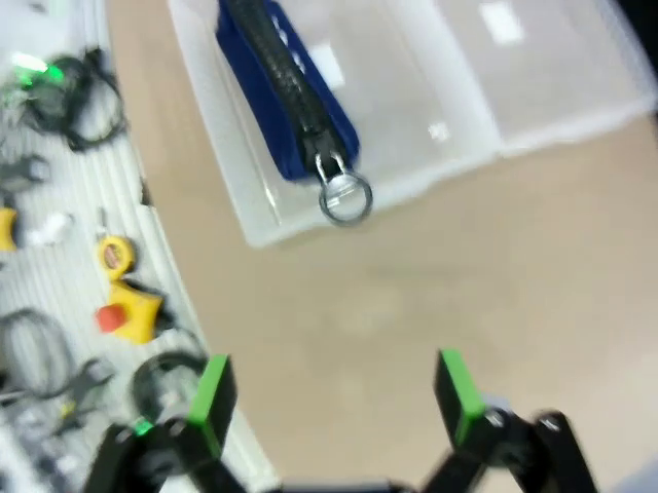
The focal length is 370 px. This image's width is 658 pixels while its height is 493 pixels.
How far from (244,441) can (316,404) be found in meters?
0.239

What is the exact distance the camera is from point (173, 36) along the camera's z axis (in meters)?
0.356

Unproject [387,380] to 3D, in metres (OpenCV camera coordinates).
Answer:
(0.060, 0.132, 0.371)

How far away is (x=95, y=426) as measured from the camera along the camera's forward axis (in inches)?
21.57

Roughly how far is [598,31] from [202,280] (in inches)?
20.64

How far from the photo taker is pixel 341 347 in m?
0.372

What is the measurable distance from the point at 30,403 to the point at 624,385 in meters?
1.064

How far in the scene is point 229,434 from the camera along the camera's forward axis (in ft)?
1.756

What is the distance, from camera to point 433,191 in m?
0.349

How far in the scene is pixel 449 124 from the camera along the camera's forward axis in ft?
1.075

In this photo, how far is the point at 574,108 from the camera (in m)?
0.322

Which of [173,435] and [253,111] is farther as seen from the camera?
[253,111]

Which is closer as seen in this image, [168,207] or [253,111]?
[253,111]

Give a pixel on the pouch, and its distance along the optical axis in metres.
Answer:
(283,77), 0.258 metres

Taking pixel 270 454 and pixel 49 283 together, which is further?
pixel 49 283

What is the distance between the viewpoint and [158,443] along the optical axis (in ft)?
0.315

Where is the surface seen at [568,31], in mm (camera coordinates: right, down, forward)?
(274, -255, 310)

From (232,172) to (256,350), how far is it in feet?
0.621
